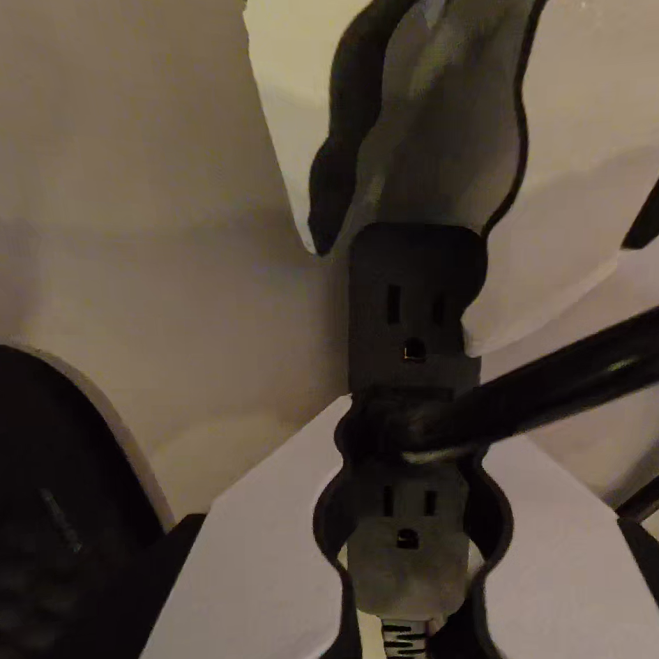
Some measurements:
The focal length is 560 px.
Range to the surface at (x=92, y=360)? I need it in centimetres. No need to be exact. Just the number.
20

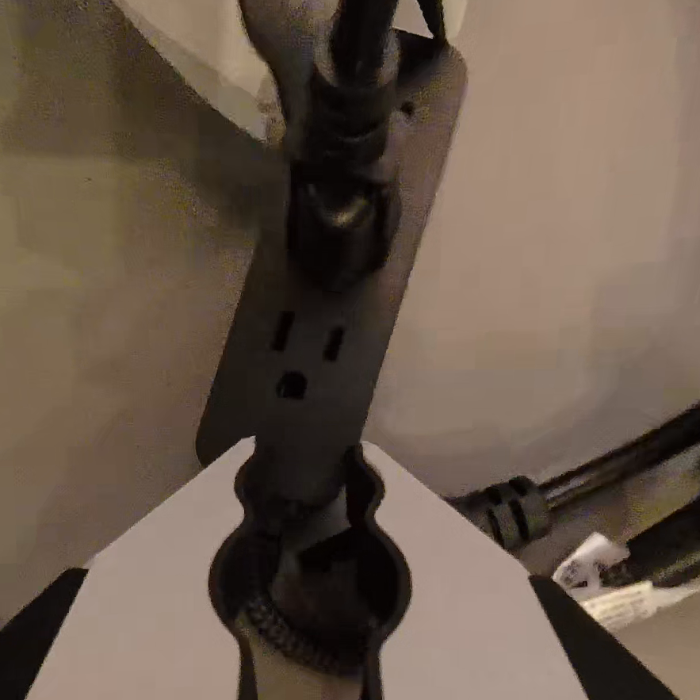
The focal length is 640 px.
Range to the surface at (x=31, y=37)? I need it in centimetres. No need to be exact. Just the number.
21

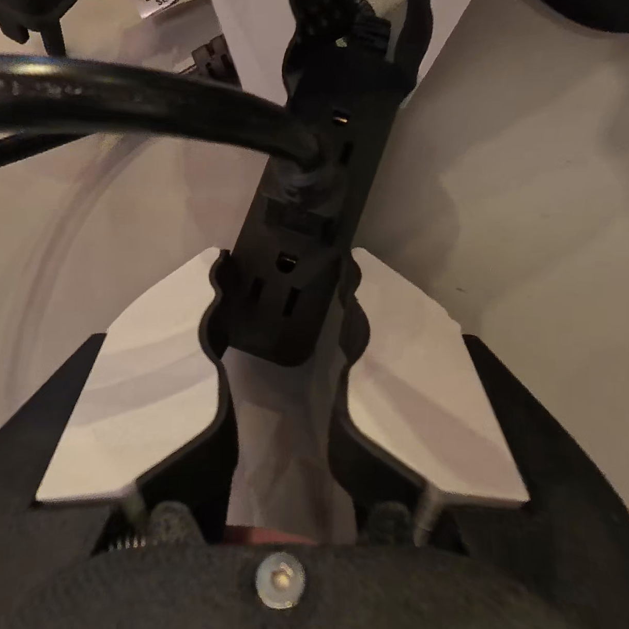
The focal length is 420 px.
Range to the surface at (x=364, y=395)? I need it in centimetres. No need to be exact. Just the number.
8

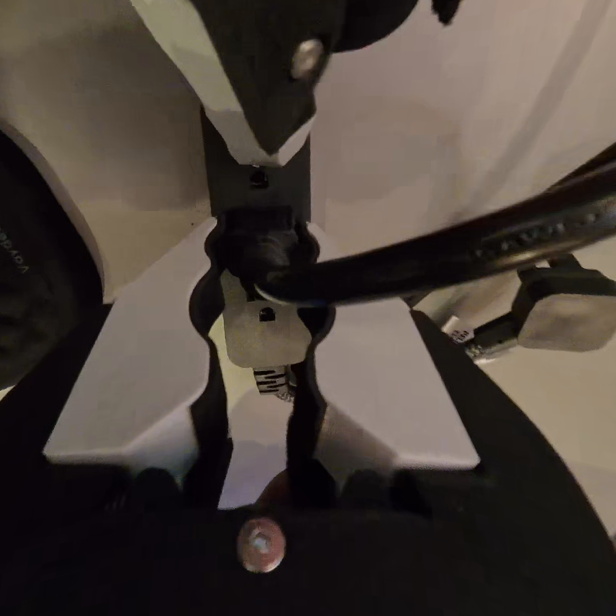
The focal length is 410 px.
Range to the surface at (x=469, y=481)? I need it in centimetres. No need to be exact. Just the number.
7

